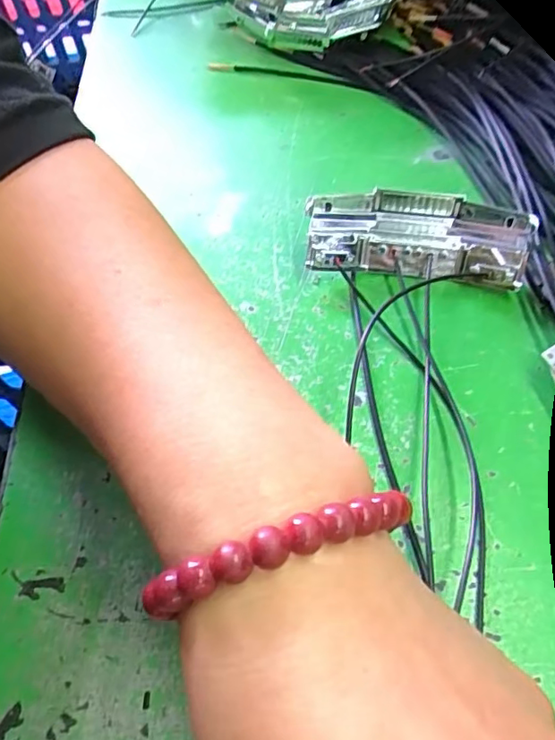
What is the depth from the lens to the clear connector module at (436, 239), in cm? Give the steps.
Opposite edges: (308, 225), (533, 247)
Actual span across the view ≈ 10.4 cm
Apparent span = √((533 - 308)² + (247 - 225)²) = 226 px
Focal length ≈ 560 px
Depth = focal length × actual span / apparent span = 560 × 10.4 / 226 = 25.8 cm
